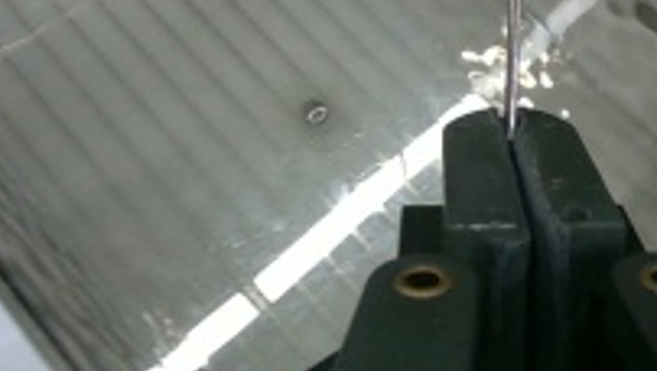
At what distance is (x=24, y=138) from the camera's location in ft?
0.706

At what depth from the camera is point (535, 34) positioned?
21.8 cm

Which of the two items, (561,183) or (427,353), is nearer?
(427,353)

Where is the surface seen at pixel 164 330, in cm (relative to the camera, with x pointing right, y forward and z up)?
(-4.1, 19.6, -3.7)

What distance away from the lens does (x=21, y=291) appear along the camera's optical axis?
129 millimetres

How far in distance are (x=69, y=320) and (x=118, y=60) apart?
0.099 meters

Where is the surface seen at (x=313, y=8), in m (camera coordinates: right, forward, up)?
(-0.004, 0.226, 0.057)

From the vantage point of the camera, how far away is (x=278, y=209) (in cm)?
20.5

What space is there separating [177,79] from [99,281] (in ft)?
0.202

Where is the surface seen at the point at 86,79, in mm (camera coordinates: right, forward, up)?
(-70, 221, 32)

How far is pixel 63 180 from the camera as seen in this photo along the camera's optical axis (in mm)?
211

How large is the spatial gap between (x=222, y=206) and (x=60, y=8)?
0.274 ft

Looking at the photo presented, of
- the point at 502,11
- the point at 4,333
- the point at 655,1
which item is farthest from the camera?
the point at 502,11

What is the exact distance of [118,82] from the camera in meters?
0.220

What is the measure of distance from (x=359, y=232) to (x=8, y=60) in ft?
0.382

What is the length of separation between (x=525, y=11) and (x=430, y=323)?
17.8 centimetres

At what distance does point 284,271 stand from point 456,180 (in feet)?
0.392

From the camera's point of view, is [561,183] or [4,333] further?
[4,333]

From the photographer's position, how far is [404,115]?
21.2 cm

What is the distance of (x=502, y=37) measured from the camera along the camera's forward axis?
21.8cm

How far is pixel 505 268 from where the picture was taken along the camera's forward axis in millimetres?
76

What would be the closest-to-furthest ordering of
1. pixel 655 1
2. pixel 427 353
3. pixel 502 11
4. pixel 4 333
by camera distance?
pixel 427 353, pixel 655 1, pixel 4 333, pixel 502 11

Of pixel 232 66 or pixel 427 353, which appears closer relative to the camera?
pixel 427 353
